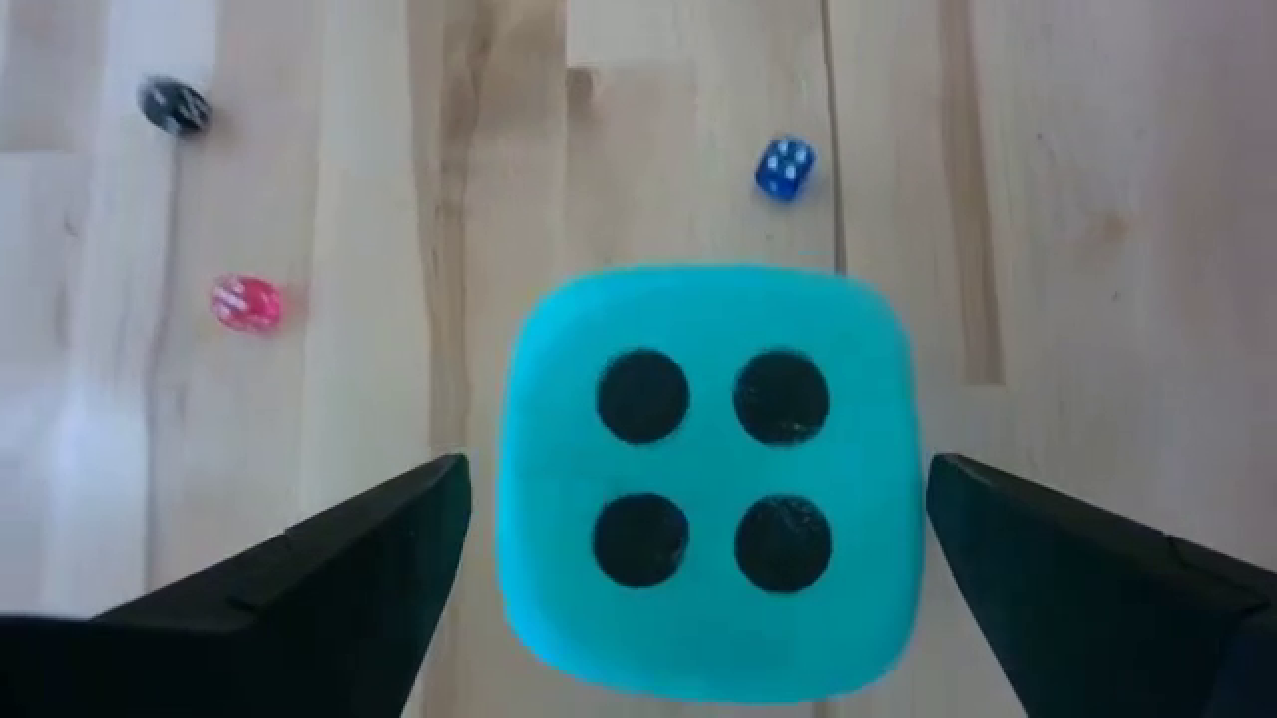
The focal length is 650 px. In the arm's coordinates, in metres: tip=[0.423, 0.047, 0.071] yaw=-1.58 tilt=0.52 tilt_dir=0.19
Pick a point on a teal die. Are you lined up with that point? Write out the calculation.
Teal die: at (711, 469)
Where the gripper would land: (703, 477)
Offset right in the picture ≈ 0.002 m
Offset up in the picture ≈ 0.001 m
Picture right, in the arm's axes = (cos(yaw), sin(yaw)) = (cos(-1.58), sin(-1.58)) = (-0.009, -1.000)
Picture up, in the arm's axes = (-sin(yaw), cos(yaw)) = (1.000, -0.009)
Move = offset right × picture right + offset up × picture up = 0.002 × (-0.009, -1.000) + 0.001 × (1.000, -0.009) = (0.001, -0.002) m
Goal = tip + move = (0.423, 0.047) + (0.001, -0.002) = (0.424, 0.045) m
Distance to move = √(0.001² + (-0.002)²) = 0.002 m
Lined up (within 0.02 m)? 0.002 < 0.02, so yes
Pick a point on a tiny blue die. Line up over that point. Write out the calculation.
Tiny blue die: at (787, 162)
Where the gripper would land: (703, 477)
Offset right in the picture ≈ 0.025 m
Offset up in the picture ≈ 0.090 m
Picture right, in the arm's axes = (cos(yaw), sin(yaw)) = (cos(-1.58), sin(-1.58)) = (-0.009, -1.000)
Picture up, in the arm's axes = (-sin(yaw), cos(yaw)) = (1.000, -0.009)
Move = offset right × picture right + offset up × picture up = 0.025 × (-0.009, -1.000) + 0.090 × (1.000, -0.009) = (0.090, -0.026) m
Goal = tip + move = (0.423, 0.047) + (0.090, -0.026) = (0.513, 0.021) m
Distance to move = √(0.090² + (-0.026)²) = 0.094 m
Lined up already (within 0.02 m)? 0.094 ≥ 0.02, so no
